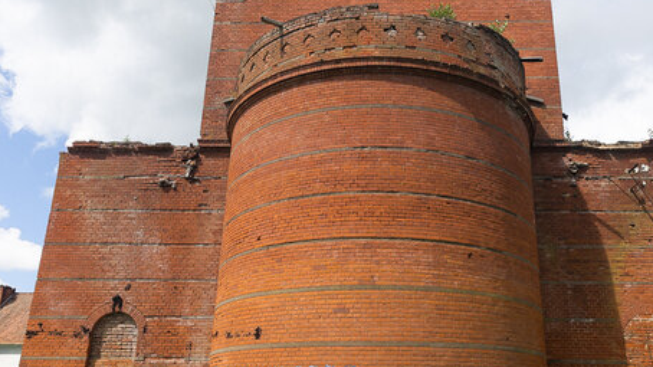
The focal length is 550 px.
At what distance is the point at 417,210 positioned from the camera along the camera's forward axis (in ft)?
29.3

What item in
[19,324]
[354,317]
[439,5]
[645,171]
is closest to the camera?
[354,317]

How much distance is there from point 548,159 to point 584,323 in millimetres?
3871

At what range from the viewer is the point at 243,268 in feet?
32.4

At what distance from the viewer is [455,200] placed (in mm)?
9134

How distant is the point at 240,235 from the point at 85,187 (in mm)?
5289

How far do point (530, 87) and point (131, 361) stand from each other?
38.1ft

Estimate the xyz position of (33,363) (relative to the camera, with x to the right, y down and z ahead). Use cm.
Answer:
(-613, 380, 1201)

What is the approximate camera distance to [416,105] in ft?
31.8

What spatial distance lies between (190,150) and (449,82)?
6500mm

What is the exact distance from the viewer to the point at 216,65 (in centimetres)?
1524

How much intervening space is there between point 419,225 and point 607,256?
5516mm

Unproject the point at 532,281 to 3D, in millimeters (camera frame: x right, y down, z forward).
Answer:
(3815, 1802, 9792)

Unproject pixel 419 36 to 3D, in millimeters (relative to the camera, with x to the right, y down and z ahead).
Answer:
(1698, -2659, 10005)

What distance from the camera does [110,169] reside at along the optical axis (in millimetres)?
13617

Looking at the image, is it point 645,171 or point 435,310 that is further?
point 645,171

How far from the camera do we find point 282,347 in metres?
8.65

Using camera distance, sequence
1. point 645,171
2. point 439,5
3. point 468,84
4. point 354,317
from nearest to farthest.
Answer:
point 354,317
point 468,84
point 645,171
point 439,5

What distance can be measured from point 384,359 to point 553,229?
19.5 feet

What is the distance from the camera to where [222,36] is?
15.6 metres

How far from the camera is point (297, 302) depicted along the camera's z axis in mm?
8784

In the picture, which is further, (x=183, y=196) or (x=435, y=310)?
(x=183, y=196)

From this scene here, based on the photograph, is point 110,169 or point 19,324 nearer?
point 110,169
